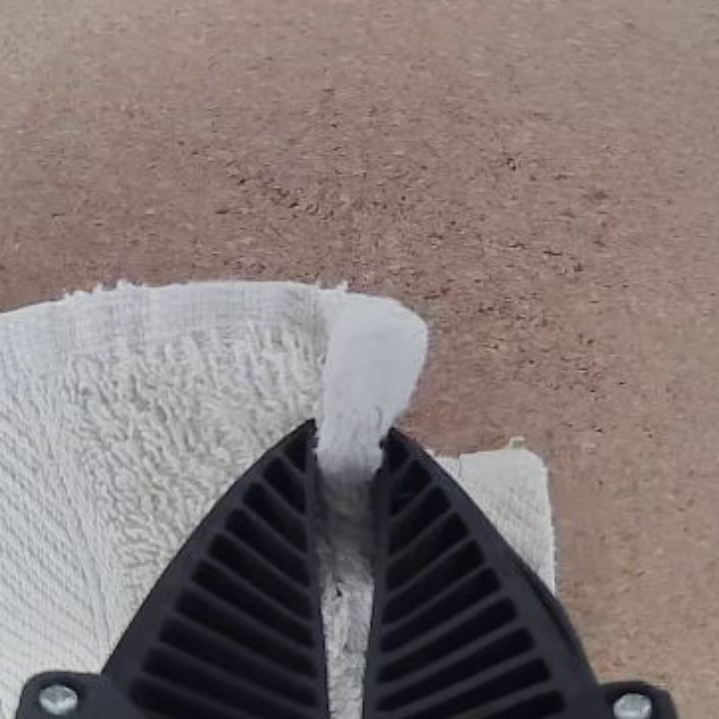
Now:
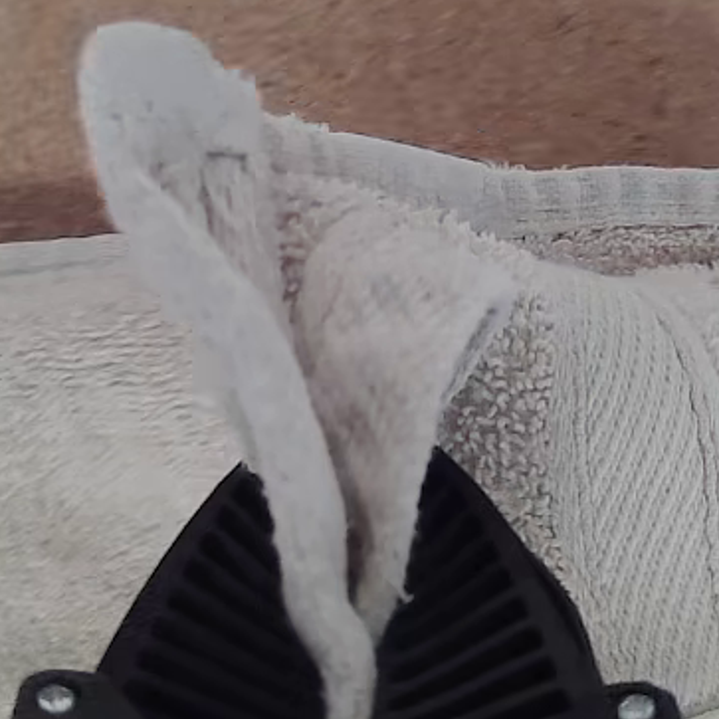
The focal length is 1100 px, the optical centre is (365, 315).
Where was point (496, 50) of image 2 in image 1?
[427, 192]
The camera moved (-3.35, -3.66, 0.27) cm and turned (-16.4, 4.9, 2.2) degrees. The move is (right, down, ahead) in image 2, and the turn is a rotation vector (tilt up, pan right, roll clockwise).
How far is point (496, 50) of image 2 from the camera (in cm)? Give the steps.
In image 1: (427, 192)
Lens distortion: too large to triangulate
Depth by eye ≈ 20.6 cm
